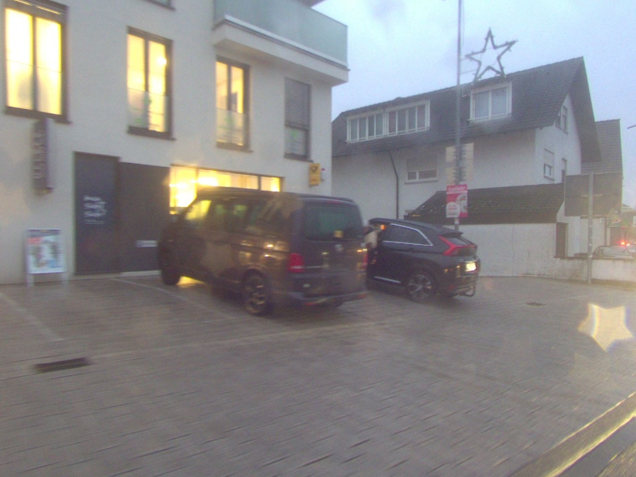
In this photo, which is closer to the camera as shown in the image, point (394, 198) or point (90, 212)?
point (90, 212)

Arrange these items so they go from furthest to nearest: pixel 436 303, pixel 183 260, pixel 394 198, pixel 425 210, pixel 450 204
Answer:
pixel 394 198 → pixel 425 210 → pixel 450 204 → pixel 436 303 → pixel 183 260

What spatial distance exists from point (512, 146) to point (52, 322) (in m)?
21.4

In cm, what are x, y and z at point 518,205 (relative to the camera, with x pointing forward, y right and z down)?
(1933, 833, -133)

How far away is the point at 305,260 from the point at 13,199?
648 centimetres

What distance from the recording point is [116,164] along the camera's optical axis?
417 inches

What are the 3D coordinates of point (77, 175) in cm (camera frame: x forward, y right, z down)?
(1000, -543, -138)

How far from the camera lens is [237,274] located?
7.61 metres

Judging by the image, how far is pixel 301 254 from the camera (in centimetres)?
669

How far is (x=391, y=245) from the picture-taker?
10119 mm

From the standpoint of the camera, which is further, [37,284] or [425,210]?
[425,210]

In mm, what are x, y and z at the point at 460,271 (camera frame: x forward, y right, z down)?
(9520, 2942, 670)

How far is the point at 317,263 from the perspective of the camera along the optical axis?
275 inches

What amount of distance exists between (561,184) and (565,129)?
6.52m

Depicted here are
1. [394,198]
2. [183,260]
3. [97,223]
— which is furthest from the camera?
[394,198]

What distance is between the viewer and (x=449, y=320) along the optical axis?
811 centimetres

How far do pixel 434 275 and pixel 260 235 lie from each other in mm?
4183

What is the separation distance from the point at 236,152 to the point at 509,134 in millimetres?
14979

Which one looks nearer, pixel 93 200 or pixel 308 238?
pixel 308 238

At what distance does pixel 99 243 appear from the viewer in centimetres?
1036

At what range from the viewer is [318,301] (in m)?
6.86

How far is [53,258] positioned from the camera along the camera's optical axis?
29.2ft

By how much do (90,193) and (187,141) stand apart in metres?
2.81
